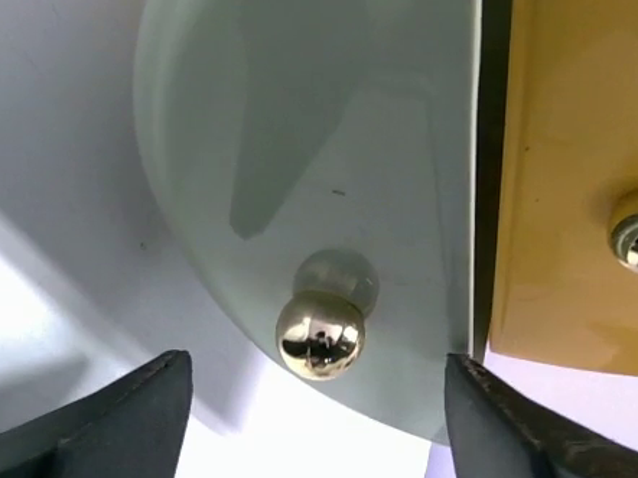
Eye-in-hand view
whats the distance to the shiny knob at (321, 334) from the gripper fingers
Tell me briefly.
Close to 1.6 centimetres.
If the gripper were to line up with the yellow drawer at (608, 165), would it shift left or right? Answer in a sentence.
It's right for the yellow drawer at (608, 165).
